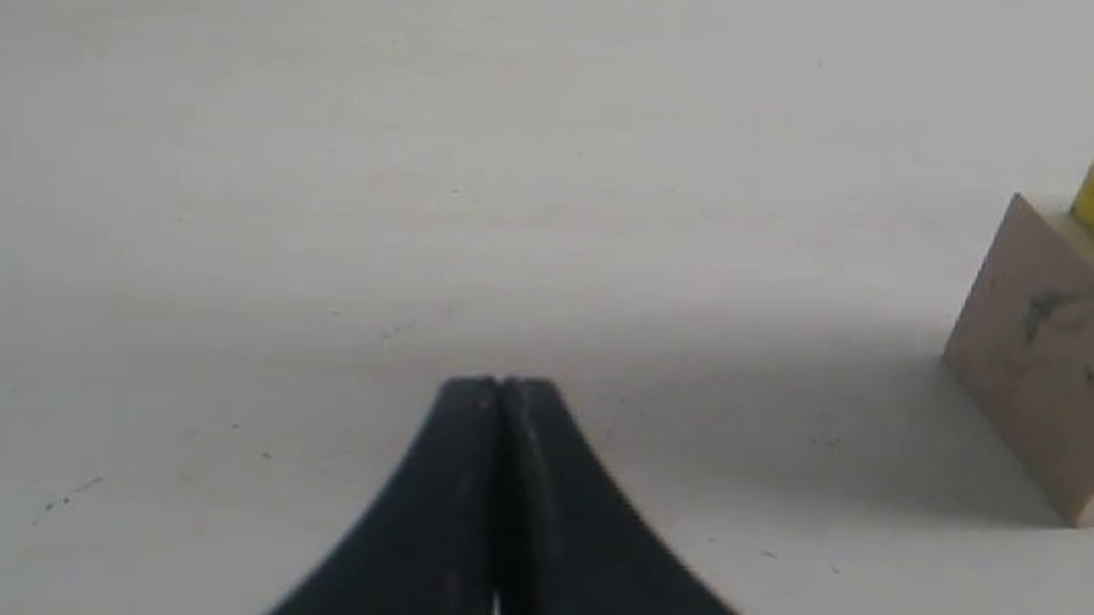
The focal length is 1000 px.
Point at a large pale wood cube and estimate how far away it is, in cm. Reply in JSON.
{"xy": [1054, 342], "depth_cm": 32.7}
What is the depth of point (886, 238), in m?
0.445
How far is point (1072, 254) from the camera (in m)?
0.317
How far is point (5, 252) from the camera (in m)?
0.399
